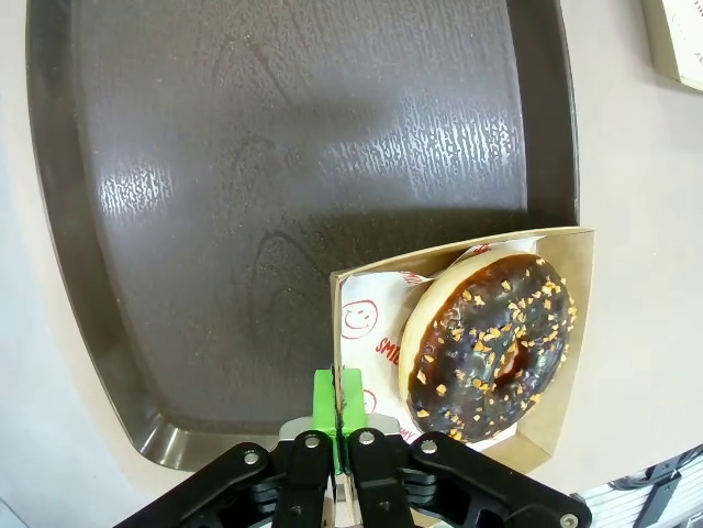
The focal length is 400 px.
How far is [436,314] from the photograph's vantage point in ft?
0.489

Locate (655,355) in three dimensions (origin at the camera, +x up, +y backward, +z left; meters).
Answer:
(-0.063, -0.226, -0.223)

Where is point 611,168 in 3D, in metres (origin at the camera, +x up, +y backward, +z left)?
(0.057, -0.187, -0.148)

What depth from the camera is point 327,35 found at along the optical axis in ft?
0.559

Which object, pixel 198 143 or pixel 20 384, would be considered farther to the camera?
pixel 20 384

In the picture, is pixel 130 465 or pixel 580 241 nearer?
pixel 580 241

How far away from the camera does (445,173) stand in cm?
19.1

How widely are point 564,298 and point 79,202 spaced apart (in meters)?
0.269

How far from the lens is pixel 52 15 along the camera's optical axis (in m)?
0.155

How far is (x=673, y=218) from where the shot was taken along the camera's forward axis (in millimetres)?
193

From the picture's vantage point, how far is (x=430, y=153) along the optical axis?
18.8cm

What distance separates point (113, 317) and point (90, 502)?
27.9 centimetres

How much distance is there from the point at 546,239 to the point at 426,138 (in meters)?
0.077

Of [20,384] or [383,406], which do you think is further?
[20,384]

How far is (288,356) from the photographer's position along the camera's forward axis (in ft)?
0.754

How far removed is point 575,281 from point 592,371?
0.333 ft

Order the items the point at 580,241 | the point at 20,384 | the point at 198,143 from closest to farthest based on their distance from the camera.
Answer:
1. the point at 580,241
2. the point at 198,143
3. the point at 20,384

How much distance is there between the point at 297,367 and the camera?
0.760ft

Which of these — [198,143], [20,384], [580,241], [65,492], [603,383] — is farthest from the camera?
[65,492]

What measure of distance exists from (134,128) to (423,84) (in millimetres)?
156

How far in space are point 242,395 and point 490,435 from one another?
0.155 meters

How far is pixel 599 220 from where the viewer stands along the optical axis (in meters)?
0.198

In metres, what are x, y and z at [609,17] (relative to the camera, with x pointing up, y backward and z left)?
(0.143, -0.158, -0.147)
